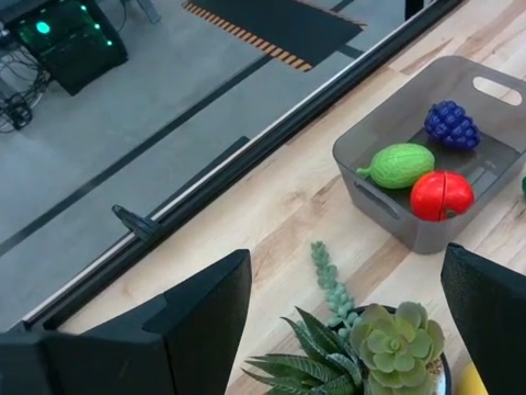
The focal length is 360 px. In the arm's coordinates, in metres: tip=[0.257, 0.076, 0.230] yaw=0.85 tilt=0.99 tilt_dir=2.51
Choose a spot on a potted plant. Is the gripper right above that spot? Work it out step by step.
Potted plant: pixel (372, 351)
Going straight down, the gripper lands at: (360, 369)
Gap right in the image ≈ 0.009 m
Gap up in the image ≈ 0.012 m
Image right, in the arm's axes = (cos(yaw), sin(yaw)) = (cos(0.85), sin(0.85)) = (0.660, 0.751)
Image up, in the arm's axes = (-sin(yaw), cos(yaw)) = (-0.751, 0.660)
Move = gap right * image right + gap up * image up = 0.009 * (0.660, 0.751) + 0.012 * (-0.751, 0.660) = (-0.003, 0.015) m
Goal = tip + move = (0.257, 0.076) + (-0.003, 0.015) = (0.254, 0.091) m
Length of the move = sqrt((-0.003)^2 + 0.015^2) = 0.015 m
Lined up (within 0.02 m)? 0.015 < 0.02, so yes
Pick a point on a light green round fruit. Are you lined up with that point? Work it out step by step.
Light green round fruit: pixel (403, 160)
Going straight down, the gripper lands at: (360, 369)
Gap right in the image ≈ 0.061 m
Gap up in the image ≈ 0.204 m
Image right, in the arm's axes = (cos(yaw), sin(yaw)) = (cos(0.85), sin(0.85)) = (0.660, 0.751)
Image up, in the arm's axes = (-sin(yaw), cos(yaw)) = (-0.751, 0.660)
Move = gap right * image right + gap up * image up = 0.061 * (0.660, 0.751) + 0.204 * (-0.751, 0.660) = (-0.113, 0.180) m
Goal = tip + move = (0.257, 0.076) + (-0.113, 0.180) = (0.144, 0.256) m
Length of the move = sqrt((-0.113)^2 + 0.180^2) = 0.213 m
Lined up (within 0.02 m)? 0.213 >= 0.02, so no
